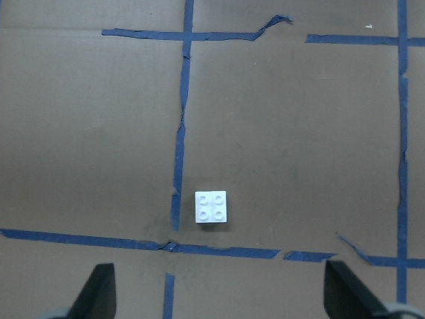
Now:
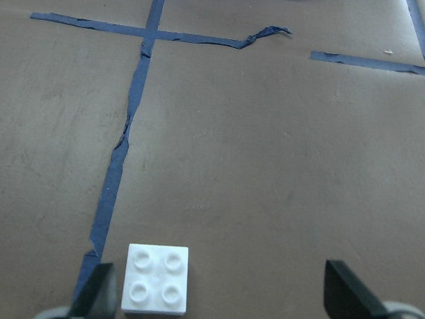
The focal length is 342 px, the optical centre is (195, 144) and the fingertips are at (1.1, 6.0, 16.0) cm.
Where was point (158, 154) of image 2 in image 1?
[203, 132]
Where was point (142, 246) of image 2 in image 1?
[201, 192]
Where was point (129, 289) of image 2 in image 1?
[198, 214]
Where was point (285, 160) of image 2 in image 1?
[282, 128]
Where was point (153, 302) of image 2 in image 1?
[210, 218]
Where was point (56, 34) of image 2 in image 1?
[123, 47]
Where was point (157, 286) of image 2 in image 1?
[211, 211]
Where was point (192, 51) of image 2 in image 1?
[218, 48]
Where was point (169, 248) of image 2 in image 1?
[215, 192]
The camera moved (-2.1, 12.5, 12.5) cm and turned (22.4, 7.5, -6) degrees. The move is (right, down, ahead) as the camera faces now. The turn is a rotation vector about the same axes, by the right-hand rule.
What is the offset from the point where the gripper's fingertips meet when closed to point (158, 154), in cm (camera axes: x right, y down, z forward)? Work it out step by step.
Match in image 1: (203, 132)
Lens distortion: small
Corrected for the turn = (203, 132) rotated by (-22.4, -7.5, 6) degrees = (150, 270)
Disparity in y = 270 − 154 = 116 px
Pixels from centre = 270 − 144 = 126 px
Depth = (focal length × move down − pixels from centre × move ahead) / disparity = (342 × 12.5 − 126 × 12.5) / 116 = (4275 − 1575) / 116 = 2700 / 116 = 23.3 cm
Right of the camera = (x − centre x) × depth / focal length = (158 − 195) × 23.3 / 342 = -2.5 cm
Down from the camera = (y − centre y) × depth / focal length = (154 − 144) × 23.3 / 342 = 0.7 cm
From the fingertips = (right, down, depth) − fingertips = (-2.5, 0.7, 23.3) − (1.1, 6.0, 16.0) = (-3.6, -5.3, 7.3) cm
Would the fingertips close on that exact spot? no
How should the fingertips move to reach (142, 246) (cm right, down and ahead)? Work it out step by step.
Match in image 1: (201, 192)
Lens distortion: small
Corrected for the turn = (201, 192) rotated by (-22.4, -7.5, 6) degrees = (139, 343)
Disparity in y = 343 − 246 = 97 px
Pixels from centre = 343 − 144 = 199 px
Depth = (focal length × move down − pixels from centre × move ahead) / disparity = (342 × 12.5 − 199 × 12.5) / 97 = (4275 − 2487.5) / 97 = 1787.5 / 97 = 18.4 cm
Right of the camera = (x − centre x) × depth / focal length = (142 − 195) × 18.4 / 342 = -2.9 cm
Down from the camera = (y − centre y) × depth / focal length = (246 − 144) × 18.4 / 342 = 5.5 cm
From the fingertips = (right, down, depth) − fingertips = (-2.9, 5.5, 18.4) − (1.1, 6.0, 16.0) = (-4.0, -0.5, 2.4) cm
Would the fingertips close on that exact spot? no
